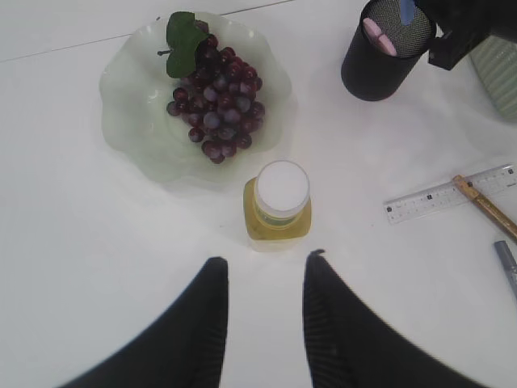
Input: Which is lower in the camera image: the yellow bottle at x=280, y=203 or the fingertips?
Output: The fingertips.
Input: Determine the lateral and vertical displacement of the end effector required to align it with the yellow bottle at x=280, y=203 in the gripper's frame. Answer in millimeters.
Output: 12 mm to the right, 41 mm down.
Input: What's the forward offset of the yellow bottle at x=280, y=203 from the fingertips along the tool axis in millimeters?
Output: 152 mm.
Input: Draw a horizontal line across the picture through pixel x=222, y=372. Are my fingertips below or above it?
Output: Above.
